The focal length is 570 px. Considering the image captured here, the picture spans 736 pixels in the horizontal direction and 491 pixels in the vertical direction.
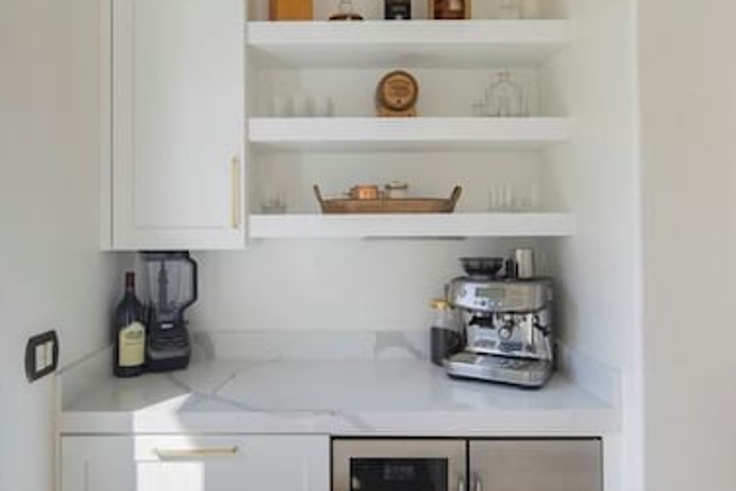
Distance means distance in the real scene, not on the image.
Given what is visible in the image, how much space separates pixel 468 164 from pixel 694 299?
93cm

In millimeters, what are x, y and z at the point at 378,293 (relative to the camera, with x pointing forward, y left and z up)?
(2087, -32, -175)

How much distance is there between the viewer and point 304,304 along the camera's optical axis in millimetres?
2069

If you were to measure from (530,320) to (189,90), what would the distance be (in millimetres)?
1245

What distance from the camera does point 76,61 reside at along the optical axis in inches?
60.5

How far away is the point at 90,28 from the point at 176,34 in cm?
24

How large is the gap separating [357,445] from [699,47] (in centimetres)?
125

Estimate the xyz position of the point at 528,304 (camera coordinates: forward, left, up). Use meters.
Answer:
(1.73, -0.47, -0.18)

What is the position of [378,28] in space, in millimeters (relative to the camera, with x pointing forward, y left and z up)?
(1764, -27, 670)

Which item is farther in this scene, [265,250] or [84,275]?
[265,250]

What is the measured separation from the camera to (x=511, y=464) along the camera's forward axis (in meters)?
1.47

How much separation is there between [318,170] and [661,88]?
3.63 ft

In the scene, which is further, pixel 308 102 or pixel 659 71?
pixel 308 102

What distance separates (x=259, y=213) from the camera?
1.90 m

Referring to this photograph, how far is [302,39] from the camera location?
1759 millimetres

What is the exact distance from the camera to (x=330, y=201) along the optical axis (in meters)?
1.78

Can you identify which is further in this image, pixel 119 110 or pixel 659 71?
pixel 119 110

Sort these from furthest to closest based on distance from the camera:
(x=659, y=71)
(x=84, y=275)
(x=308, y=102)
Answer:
(x=308, y=102) > (x=84, y=275) > (x=659, y=71)

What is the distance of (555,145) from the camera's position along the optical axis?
74.9 inches

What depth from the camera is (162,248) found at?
171 cm

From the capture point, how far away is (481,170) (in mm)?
2100

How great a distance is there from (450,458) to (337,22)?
1317 millimetres

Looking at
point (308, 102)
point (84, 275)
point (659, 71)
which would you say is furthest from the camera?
point (308, 102)
